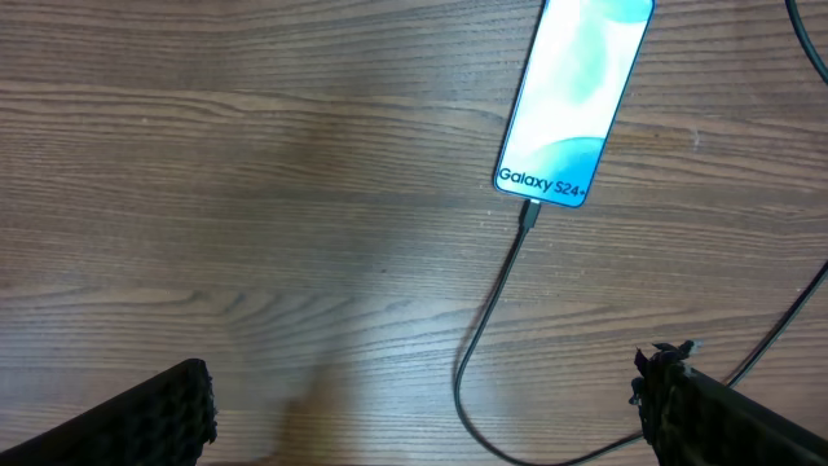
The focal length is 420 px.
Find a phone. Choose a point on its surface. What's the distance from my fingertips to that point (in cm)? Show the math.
Where the fingertips would meet: pixel (410, 382), depth ~ 9.5 cm
Phone: pixel (590, 30), depth ~ 29.4 cm
Forward = object depth - fingertip depth = 29.4 - 9.5 = 19.9 cm
Right of the fingertips ~ 12.5 cm
Down from the fingertips ~ -17.7 cm
Distance = sqrt(forward**2 + right**2 + down**2) = sqrt(19.9**2 + 12.5**2 + (-17.7)**2) = 29.4 cm
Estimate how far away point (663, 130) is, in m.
0.325
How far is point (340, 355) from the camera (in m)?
0.378
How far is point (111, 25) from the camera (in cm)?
29.4
